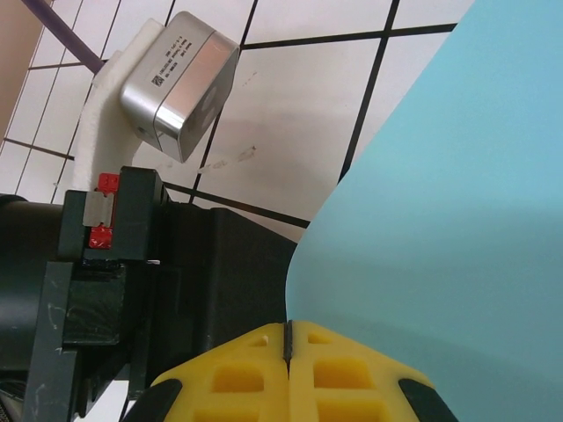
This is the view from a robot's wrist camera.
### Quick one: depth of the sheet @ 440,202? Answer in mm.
I'd estimate 137 mm.

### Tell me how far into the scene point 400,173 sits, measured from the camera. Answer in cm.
That's 14.9 cm.

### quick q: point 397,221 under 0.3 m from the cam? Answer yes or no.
Yes.

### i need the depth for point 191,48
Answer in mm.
The camera is 118 mm from point 191,48.

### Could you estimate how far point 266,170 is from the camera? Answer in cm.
About 19.2 cm.

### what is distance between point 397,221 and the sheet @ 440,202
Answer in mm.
It's about 18 mm.

